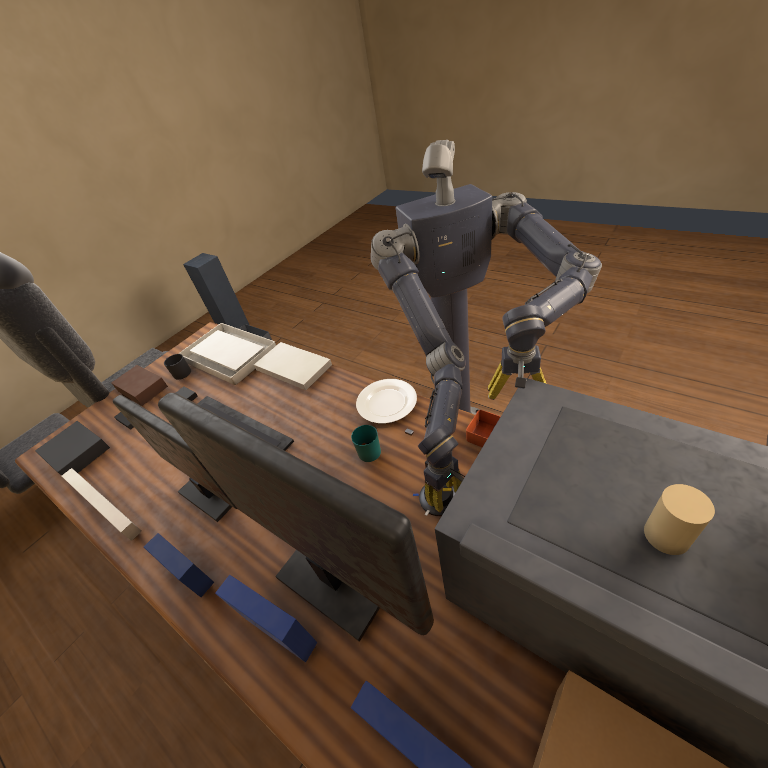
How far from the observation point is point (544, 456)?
0.885 metres

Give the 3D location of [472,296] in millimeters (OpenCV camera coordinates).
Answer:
(737, -729, 3419)

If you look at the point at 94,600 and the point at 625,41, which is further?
the point at 625,41

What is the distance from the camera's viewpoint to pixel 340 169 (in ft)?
15.909

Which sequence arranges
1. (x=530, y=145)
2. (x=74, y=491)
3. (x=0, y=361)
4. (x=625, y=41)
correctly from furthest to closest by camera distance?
(x=530, y=145), (x=625, y=41), (x=0, y=361), (x=74, y=491)

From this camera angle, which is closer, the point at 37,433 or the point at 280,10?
the point at 37,433

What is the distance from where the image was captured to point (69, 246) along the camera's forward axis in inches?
115.17

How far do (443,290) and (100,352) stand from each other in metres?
3.058

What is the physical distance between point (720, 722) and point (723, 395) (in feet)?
7.170

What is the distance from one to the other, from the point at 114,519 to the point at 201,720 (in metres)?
0.918

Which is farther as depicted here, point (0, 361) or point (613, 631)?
point (0, 361)

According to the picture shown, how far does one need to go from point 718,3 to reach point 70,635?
18.731 ft

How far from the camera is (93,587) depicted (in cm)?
207.8

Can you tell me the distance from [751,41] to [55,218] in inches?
204.43

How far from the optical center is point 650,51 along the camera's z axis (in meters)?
3.383

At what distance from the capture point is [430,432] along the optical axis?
3.477 feet

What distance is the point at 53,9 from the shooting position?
2.517 meters

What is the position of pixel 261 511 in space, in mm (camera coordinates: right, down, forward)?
(-296, 308, 991)

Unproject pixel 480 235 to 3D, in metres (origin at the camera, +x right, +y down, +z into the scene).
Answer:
(0.339, -0.522, 1.441)

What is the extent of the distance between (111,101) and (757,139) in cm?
499.8

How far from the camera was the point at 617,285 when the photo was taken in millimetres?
3202

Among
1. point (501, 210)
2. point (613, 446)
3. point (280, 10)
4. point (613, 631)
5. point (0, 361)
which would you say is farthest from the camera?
point (280, 10)

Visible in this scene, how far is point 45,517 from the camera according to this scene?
8.057ft
